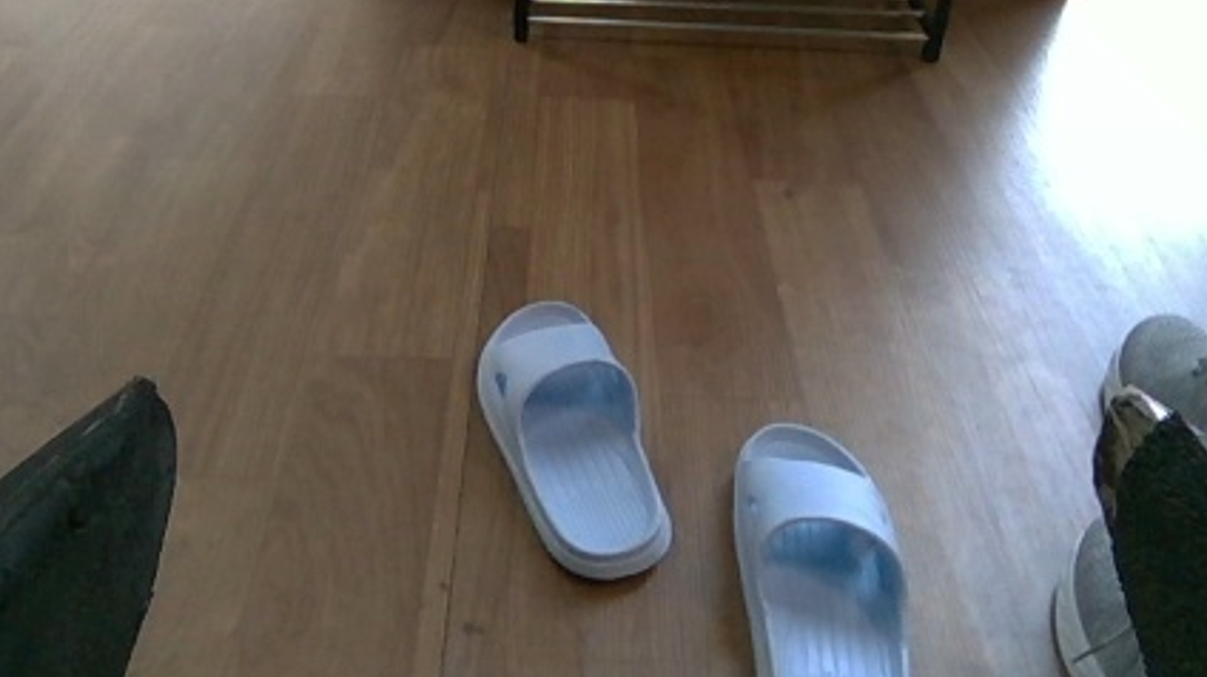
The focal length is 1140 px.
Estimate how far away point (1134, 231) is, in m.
1.021
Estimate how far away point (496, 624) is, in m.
0.671
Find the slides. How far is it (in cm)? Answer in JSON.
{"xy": [573, 442], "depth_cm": 76.1}
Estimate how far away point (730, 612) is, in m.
0.686
